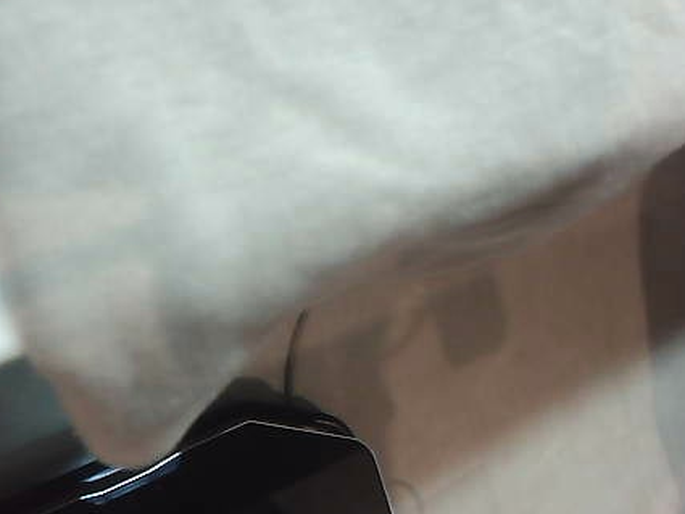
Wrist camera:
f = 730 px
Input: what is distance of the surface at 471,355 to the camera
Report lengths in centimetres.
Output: 98.0 cm
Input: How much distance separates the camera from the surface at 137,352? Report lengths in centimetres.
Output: 8.9 cm
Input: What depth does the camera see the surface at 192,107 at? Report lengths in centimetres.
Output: 9.2 cm
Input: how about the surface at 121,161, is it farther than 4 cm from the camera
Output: yes
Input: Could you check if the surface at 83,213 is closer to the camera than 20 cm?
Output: yes
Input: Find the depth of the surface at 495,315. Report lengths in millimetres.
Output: 1005 mm
